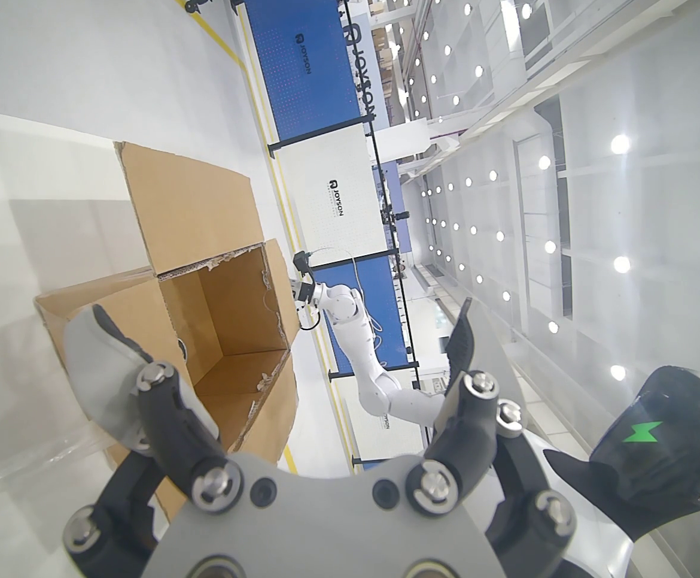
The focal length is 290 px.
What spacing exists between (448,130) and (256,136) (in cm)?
447.9

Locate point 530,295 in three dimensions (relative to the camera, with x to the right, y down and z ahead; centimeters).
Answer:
(343.2, 12.4, 560.9)

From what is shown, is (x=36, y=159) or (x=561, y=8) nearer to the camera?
(x=36, y=159)

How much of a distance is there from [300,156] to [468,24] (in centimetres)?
513.7

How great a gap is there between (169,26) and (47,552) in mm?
2471

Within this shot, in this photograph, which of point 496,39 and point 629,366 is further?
point 496,39

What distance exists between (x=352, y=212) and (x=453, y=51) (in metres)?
5.387

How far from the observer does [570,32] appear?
3731mm

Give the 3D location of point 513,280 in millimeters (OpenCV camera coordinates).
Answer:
(3332, -172, 6049)

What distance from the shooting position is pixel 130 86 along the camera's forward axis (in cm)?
122.5

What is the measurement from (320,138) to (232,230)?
2948mm

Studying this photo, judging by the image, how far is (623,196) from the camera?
379.7 centimetres

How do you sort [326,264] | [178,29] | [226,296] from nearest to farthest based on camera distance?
[226,296] < [178,29] < [326,264]

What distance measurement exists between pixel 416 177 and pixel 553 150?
125.87 inches

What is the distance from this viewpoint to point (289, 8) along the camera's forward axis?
8.788ft

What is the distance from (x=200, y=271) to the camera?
55.6 centimetres

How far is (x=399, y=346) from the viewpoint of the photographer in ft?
11.698

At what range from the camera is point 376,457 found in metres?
3.881

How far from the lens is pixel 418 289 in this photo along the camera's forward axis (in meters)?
7.210

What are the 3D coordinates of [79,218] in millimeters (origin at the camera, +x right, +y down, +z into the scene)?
(-350, -92, 331)

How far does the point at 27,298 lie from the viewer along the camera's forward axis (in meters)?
0.258

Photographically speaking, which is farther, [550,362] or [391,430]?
[550,362]

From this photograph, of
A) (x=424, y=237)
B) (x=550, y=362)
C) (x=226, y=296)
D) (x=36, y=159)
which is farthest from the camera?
(x=424, y=237)
